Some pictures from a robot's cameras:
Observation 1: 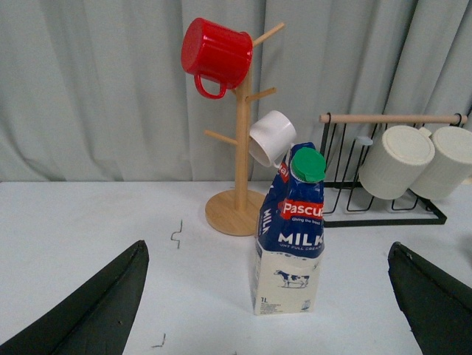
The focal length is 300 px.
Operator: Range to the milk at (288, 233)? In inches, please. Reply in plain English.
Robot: The z-distance from the camera to the milk at (288, 233) is 11.0 in.
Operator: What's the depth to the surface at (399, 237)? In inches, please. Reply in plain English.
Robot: Relative to the camera, the surface at (399, 237) sits at a depth of 19.3 in.
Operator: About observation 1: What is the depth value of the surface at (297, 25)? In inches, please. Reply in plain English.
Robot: The range from the camera to the surface at (297, 25) is 17.4 in.
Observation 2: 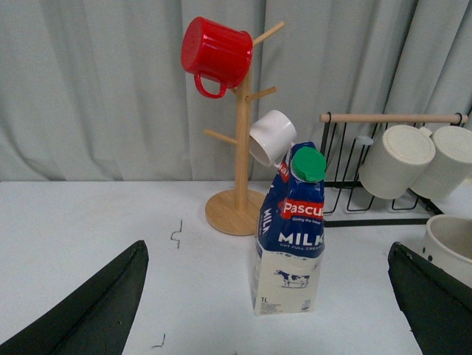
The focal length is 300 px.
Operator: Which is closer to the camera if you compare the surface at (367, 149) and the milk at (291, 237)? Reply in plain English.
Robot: Looking at the surface at (367, 149) and the milk at (291, 237), what sits nearer the lens is the milk at (291, 237).
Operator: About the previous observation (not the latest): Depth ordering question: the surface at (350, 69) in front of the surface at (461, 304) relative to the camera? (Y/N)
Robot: N
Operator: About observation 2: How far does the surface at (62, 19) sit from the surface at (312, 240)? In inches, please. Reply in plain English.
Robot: The straight-line distance between the surface at (312, 240) and the surface at (62, 19) is 18.8 in.
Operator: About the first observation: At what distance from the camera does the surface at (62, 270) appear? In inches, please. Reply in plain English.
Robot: The distance between the camera and the surface at (62, 270) comes out to 16.5 in.
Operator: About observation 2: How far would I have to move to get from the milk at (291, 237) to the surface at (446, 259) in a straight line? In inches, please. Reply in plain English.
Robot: A string stretched from the milk at (291, 237) to the surface at (446, 259) would measure 8.5 in.
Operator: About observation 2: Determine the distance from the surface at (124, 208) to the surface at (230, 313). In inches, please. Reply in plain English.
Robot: The distance separating the surface at (124, 208) and the surface at (230, 313) is roughly 11.7 in.
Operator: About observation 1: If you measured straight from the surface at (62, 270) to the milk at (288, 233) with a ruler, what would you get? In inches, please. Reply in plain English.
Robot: Taking depth into account, the surface at (62, 270) and the milk at (288, 233) are 13.4 in apart.
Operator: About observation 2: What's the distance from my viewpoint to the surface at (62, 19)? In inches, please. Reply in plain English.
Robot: From the look of it, the surface at (62, 19) is 17.3 in from the camera.
